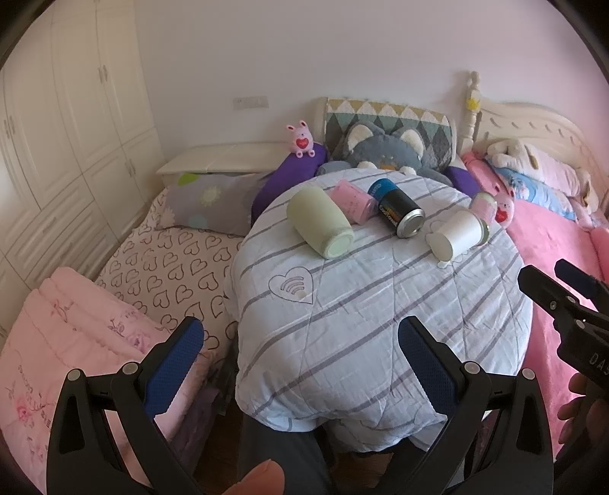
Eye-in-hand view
(1) If a tape measure were stretched from the pink cup @ column 351, row 203 to the white paper cup @ column 454, row 233, which way would it unroll in the image, right or left?
[A] left [B] right
Solution: B
(2) If the arms must not cross, with one working from the image's left and the other from its right, which object goes to the left arm, the white paper cup @ column 454, row 233 or the pale green cup @ column 319, row 223?
[A] the white paper cup [B] the pale green cup
Solution: B
